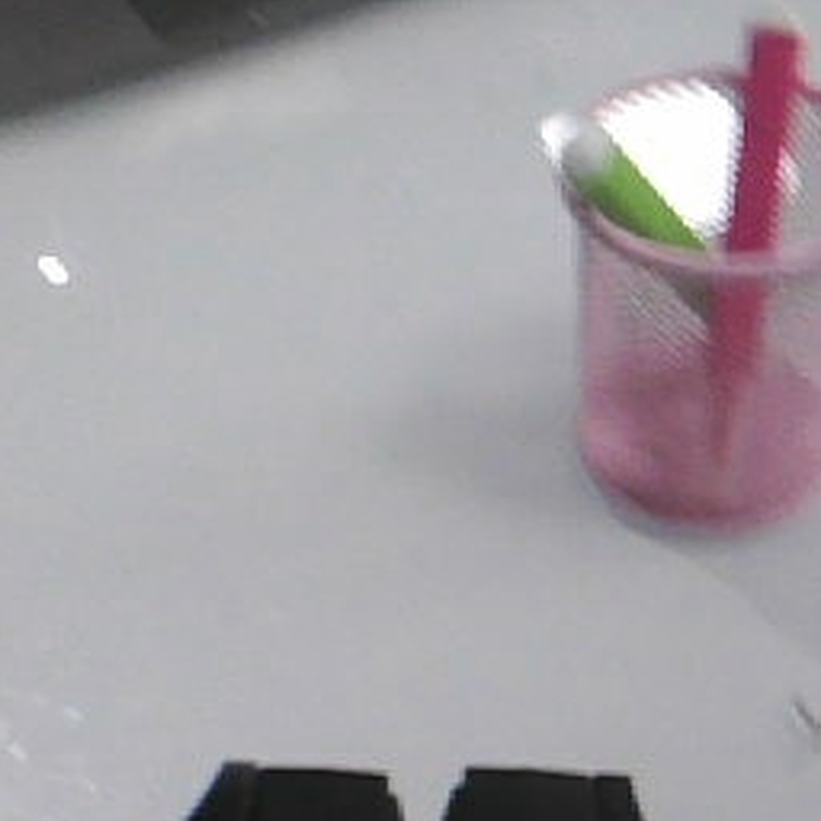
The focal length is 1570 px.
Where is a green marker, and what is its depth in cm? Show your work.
Location: (598, 168)
Edge pixels: (560, 125), (664, 243)
Size in pixels = √((664 − 560)² + (243 − 125)²) = 157 px
Actual size ≈ 4.2 cm
Distance from the camera = focal length × actual size ÷ size in pixels = 1570 × 4.2 ÷ 157 = 42.0 cm
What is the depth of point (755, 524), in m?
0.464
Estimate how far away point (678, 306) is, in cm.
40.8
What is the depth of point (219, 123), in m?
0.628
